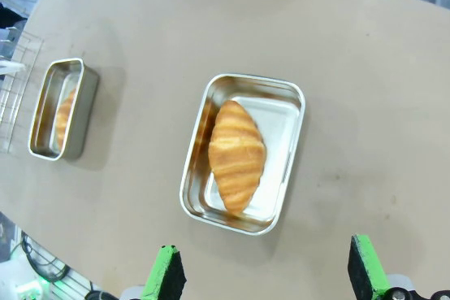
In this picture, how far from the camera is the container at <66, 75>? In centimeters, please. 48.1
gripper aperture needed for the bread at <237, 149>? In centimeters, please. 7.0
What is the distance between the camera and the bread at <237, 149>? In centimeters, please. 35.0
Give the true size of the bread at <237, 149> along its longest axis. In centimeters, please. 14.1
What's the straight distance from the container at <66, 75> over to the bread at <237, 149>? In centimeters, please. 42.5
